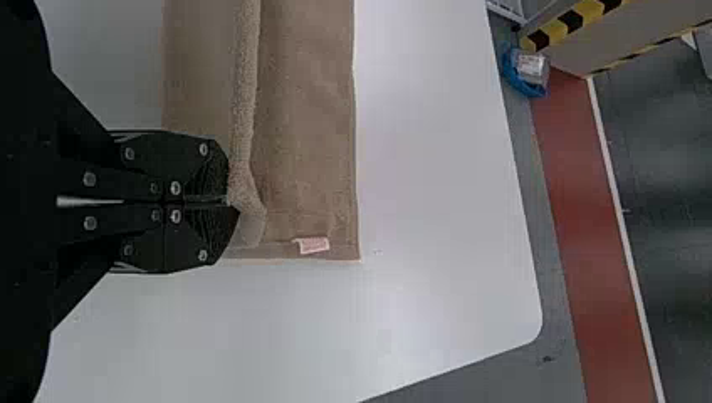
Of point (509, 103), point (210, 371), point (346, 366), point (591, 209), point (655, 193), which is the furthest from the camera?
point (655, 193)

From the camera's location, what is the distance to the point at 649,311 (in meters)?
2.547

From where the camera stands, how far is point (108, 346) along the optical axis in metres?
0.244

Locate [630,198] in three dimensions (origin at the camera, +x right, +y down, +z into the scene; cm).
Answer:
(205.4, -0.7, 275.8)

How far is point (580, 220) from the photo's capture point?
2246 millimetres

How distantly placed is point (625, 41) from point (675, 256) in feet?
6.357

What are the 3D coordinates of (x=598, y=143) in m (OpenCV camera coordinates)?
(1.726, -0.411, 2.632)

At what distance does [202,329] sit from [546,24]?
2.450m

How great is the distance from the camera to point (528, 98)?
2.200m

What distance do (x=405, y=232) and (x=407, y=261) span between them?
0.031 metres

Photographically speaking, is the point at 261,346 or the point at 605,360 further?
the point at 605,360

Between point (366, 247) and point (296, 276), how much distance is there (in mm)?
82

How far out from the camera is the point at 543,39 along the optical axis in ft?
7.125

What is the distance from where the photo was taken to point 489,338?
17.43 inches

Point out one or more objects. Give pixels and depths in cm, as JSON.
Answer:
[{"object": "small pale label", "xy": [311, 245], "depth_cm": 30.1}, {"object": "towel", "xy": [306, 126], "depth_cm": 32.9}]

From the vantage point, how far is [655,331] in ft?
8.322

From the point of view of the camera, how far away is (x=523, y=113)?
6.998 feet

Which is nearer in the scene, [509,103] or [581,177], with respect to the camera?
[509,103]
